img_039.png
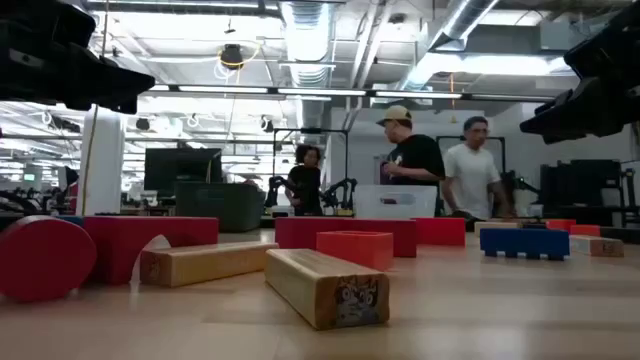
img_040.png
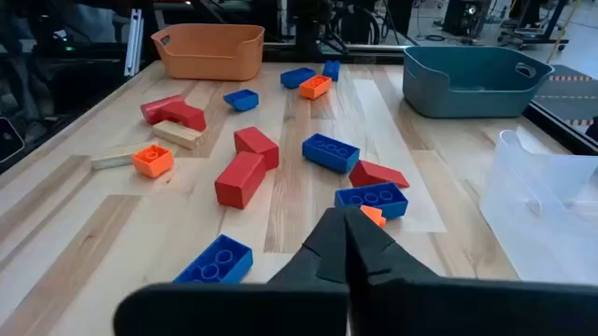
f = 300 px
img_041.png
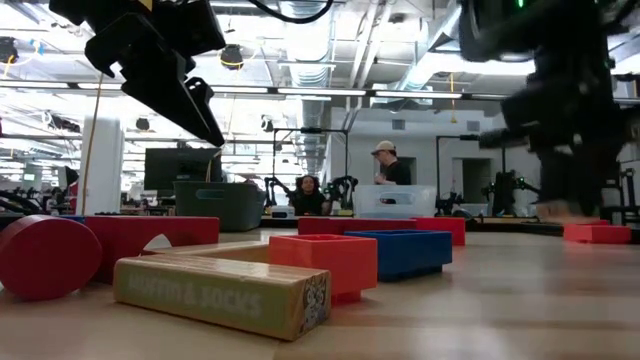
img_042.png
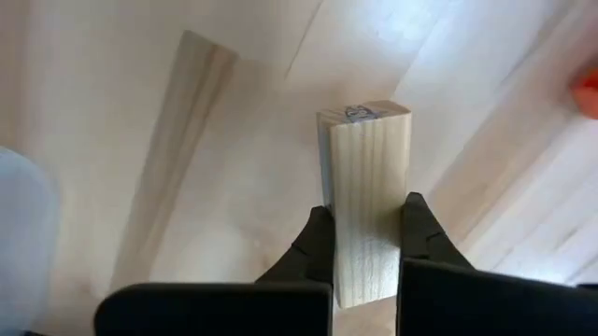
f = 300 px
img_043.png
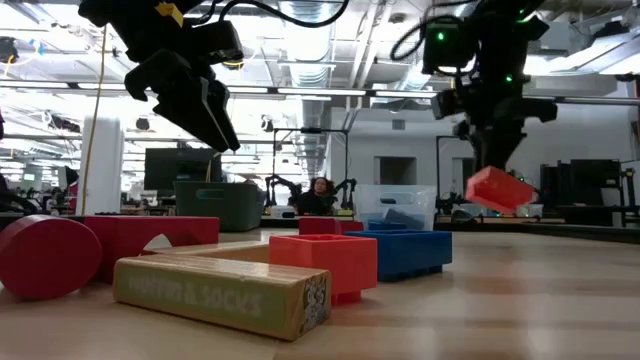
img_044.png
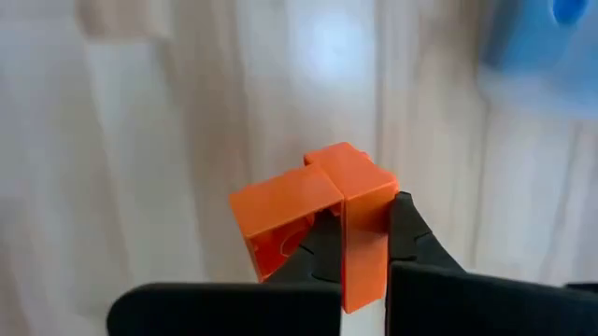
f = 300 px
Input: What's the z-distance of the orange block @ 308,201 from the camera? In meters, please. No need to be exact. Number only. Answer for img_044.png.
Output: 0.09
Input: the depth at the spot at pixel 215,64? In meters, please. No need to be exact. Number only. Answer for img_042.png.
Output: 0.12
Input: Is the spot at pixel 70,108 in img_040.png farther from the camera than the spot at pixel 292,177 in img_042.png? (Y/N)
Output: Y
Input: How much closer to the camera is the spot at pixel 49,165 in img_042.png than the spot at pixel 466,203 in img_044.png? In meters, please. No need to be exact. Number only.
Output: 0.06
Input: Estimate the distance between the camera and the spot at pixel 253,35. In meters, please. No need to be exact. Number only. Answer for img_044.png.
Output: 0.16
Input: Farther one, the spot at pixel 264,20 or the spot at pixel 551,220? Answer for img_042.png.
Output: spot at pixel 551,220
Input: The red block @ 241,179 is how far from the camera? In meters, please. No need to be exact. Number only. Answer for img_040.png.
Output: 0.30
